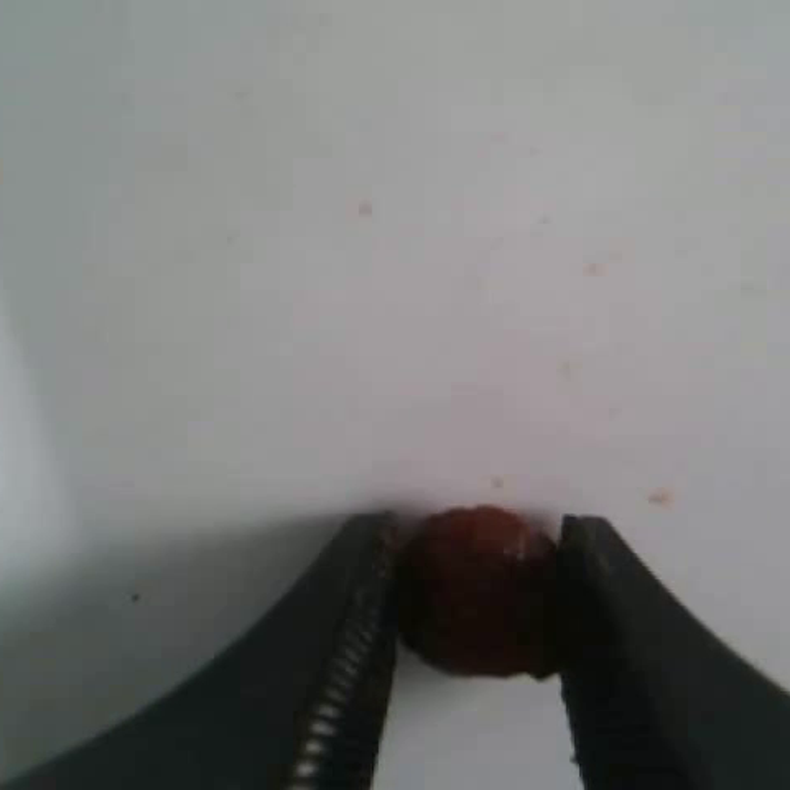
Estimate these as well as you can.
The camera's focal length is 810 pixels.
What's the straight-line gap from fingertip to the dark red date in inches?
=> 0.6 in
